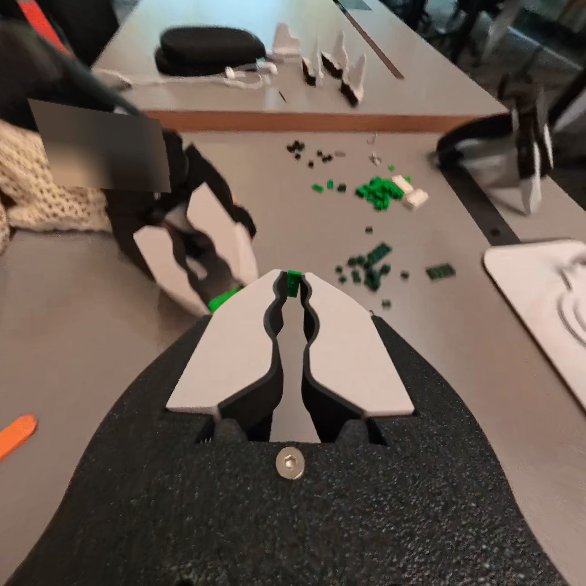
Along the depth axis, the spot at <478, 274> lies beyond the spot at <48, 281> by 0.045 m.
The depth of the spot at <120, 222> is 0.194 m.
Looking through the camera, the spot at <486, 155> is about 0.376 m away.
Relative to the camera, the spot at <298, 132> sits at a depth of 0.431 m.
